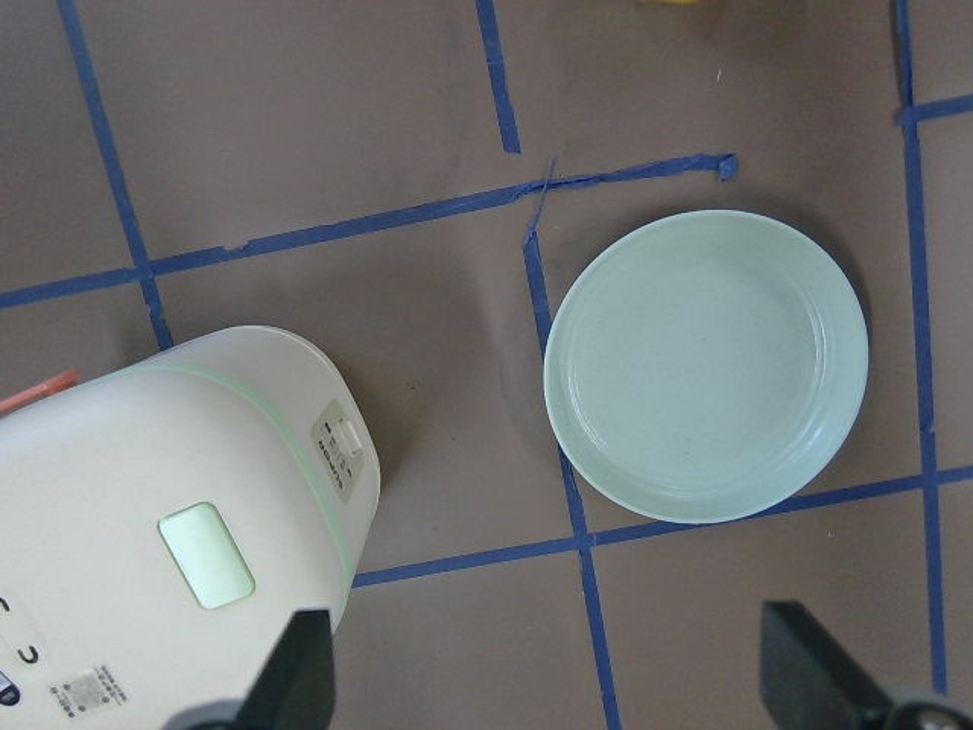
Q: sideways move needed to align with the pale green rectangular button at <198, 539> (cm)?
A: Should be 13.2 cm left.
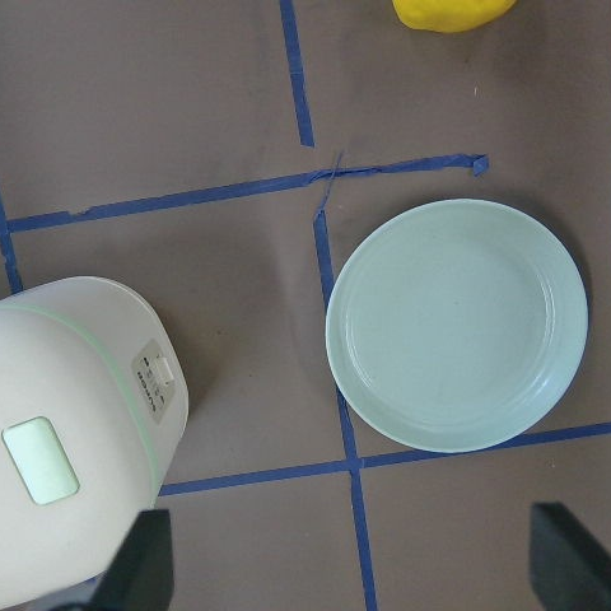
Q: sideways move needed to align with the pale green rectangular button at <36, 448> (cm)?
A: Should be 14.8 cm left.
